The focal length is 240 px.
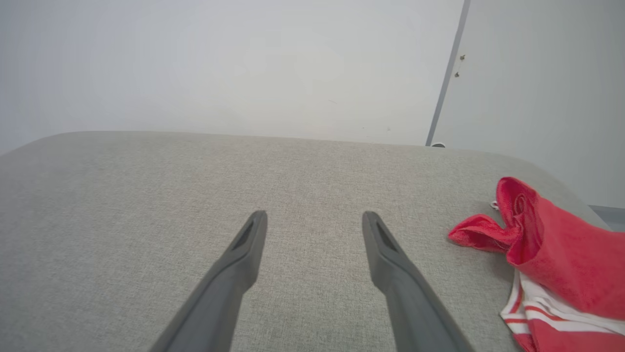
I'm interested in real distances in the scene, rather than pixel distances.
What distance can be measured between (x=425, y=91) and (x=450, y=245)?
0.449m

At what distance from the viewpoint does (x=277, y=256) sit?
0.233 metres

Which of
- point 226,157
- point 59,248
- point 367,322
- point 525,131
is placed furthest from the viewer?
point 525,131

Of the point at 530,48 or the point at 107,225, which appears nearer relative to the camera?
the point at 107,225

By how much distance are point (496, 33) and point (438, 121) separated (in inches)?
9.34

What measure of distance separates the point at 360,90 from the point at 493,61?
34.2 centimetres

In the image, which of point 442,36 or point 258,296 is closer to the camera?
point 258,296

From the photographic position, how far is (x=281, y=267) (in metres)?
0.224

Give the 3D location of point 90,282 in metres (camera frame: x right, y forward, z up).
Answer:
(-0.207, 0.215, -0.101)

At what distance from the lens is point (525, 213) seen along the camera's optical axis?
0.222m

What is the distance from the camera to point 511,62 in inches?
22.85

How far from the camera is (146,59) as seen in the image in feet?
2.040

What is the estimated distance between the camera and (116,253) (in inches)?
9.43

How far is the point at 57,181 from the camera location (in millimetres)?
345

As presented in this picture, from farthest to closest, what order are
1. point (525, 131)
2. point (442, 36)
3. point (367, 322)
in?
point (525, 131), point (442, 36), point (367, 322)

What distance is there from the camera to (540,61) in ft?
1.852

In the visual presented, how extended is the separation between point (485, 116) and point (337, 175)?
0.569 metres

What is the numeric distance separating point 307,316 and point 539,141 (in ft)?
2.704

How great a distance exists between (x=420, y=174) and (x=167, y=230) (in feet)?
1.105

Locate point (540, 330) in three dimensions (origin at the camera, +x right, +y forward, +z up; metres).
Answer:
(0.163, 0.162, -0.112)

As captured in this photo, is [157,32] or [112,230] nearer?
[112,230]

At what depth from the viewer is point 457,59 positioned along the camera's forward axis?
59.7 cm

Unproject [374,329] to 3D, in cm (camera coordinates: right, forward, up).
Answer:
(4.8, 18.3, -12.0)
